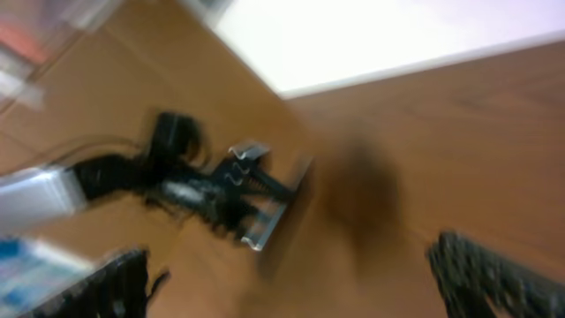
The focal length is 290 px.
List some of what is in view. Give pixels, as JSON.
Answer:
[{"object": "phone", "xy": [266, 212]}]

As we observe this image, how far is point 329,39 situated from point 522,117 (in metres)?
0.430

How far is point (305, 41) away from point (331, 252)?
0.523 metres

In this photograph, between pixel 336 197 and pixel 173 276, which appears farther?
pixel 173 276

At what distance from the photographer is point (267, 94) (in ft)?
3.423

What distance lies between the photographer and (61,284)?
83.7 centimetres

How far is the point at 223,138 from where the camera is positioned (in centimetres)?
97.3

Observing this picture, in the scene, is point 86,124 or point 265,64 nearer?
point 86,124

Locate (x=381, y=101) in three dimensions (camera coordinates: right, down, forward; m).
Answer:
(0.211, -0.117, 0.591)

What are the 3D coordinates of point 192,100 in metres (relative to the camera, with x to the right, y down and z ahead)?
(-0.277, -0.183, 0.912)

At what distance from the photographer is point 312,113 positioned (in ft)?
2.572

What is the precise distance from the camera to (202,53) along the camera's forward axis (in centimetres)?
91.3

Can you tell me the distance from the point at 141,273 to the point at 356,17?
2.003 ft

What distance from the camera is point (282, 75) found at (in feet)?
3.041

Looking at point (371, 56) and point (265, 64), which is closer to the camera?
point (371, 56)

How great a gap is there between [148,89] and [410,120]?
72.1 centimetres

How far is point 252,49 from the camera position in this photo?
0.905 m

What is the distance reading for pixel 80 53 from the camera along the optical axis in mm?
756
